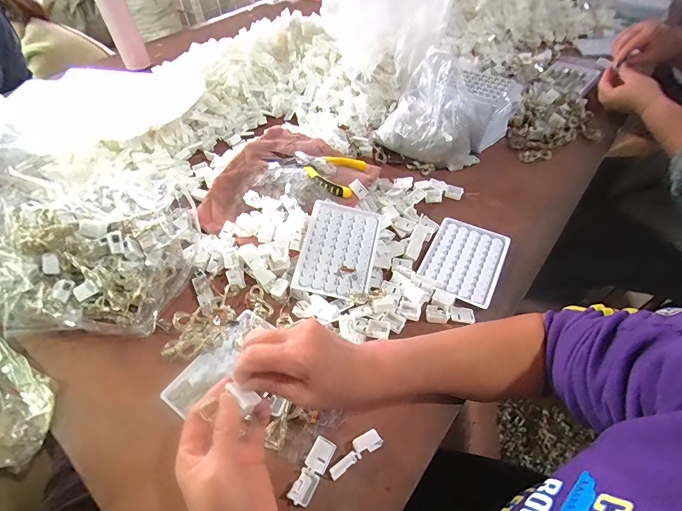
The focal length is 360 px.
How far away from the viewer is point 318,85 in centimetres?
79.7

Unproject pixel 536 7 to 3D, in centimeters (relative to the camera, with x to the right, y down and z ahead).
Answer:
(52.4, -66.7, 97.1)

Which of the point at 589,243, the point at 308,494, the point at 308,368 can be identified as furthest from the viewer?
the point at 589,243

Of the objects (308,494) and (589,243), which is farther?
(589,243)

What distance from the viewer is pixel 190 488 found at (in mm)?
270

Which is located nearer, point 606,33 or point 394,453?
point 394,453

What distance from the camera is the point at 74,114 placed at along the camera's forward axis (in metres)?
0.724

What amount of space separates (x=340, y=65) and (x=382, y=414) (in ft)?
2.385

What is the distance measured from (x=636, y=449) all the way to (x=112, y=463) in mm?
426

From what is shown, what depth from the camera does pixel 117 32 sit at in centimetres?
90.8

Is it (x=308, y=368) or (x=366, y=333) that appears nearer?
(x=308, y=368)

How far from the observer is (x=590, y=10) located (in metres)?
1.020

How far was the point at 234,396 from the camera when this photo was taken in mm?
290

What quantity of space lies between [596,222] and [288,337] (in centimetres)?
83.0

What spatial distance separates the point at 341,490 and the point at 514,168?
0.571m

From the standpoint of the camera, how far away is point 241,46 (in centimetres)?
84.7

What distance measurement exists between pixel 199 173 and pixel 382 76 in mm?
412

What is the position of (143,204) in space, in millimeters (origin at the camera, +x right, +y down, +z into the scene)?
(-314, -80, 574)

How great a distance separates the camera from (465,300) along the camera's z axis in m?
0.448

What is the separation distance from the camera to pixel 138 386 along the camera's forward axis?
1.287 feet

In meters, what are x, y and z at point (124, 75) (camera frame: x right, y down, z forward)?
(-0.462, -0.384, 0.773)

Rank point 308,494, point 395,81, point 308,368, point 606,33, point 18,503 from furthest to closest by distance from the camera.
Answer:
point 606,33, point 395,81, point 18,503, point 308,494, point 308,368

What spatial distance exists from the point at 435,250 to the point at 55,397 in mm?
481
